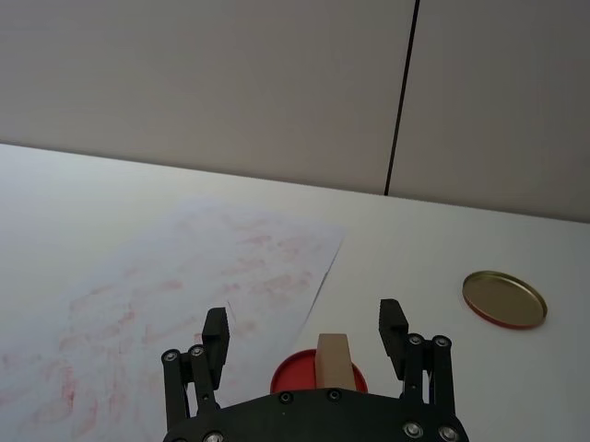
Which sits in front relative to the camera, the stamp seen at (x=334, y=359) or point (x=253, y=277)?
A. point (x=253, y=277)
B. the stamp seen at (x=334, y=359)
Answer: B.
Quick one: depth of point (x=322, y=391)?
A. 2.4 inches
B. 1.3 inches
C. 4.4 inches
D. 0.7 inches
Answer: C.
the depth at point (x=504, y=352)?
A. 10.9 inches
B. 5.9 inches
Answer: A.
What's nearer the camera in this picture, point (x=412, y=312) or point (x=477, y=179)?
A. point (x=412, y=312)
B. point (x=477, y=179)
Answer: A.
